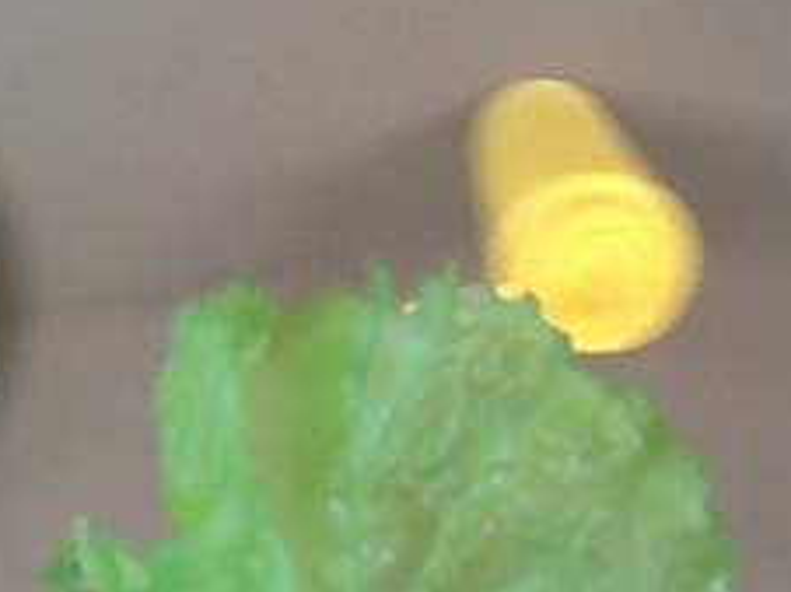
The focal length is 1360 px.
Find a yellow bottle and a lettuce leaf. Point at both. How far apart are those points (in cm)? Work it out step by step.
Yellow bottle: at (582, 225), depth ≈ 33.5 cm
Lettuce leaf: at (449, 534), depth ≈ 16.1 cm
Offset in the image plane ≈ 6.0 cm
Depth offset = 33.5 - 16.1 = 17.4 cm
Distance = √(offset in the image plane² + depth offset²) = √(6.0² + 17.4²) = 18.4 cm
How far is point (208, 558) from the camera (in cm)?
15.4
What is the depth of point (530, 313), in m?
0.165
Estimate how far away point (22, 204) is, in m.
0.481
